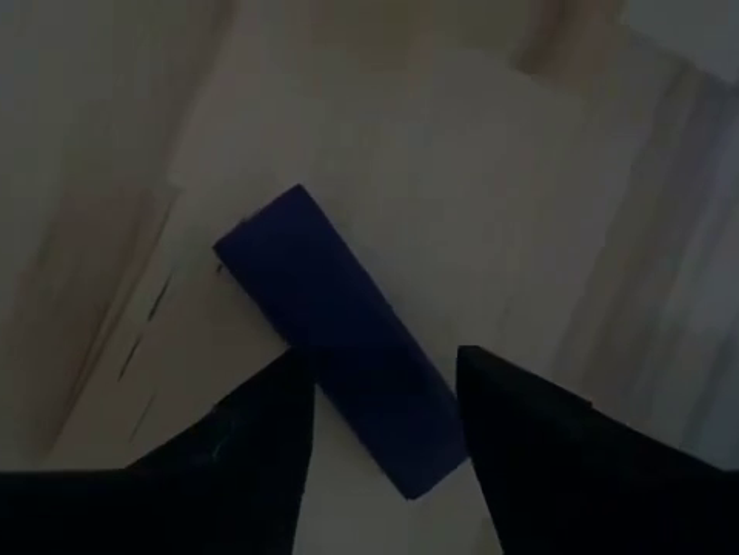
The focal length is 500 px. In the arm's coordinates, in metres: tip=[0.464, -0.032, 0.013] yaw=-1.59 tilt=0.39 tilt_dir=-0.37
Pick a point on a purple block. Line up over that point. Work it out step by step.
Purple block: at (342, 355)
Where the gripper would land: (381, 362)
Gap right in the picture: about -0.009 m
Gap up in the picture: about 0.002 m
Picture right, in the arm's axes = (cos(yaw), sin(yaw)) = (cos(-1.59), sin(-1.59)) = (-0.019, -1.000)
Picture up, in the arm's axes = (-sin(yaw), cos(yaw)) = (1.000, -0.019)
Move = gap right * picture right + gap up * picture up = -0.009 * (-0.019, -1.000) + 0.002 * (1.000, -0.019) = (0.002, 0.009) m
New position = tip + move = (0.464, -0.032) + (0.002, 0.009) = (0.466, -0.023) m
Distance to move = sqrt(0.002^2 + 0.009^2) = 0.009 m
Already lined up (within 0.02 m)? 0.009 < 0.02, so yes
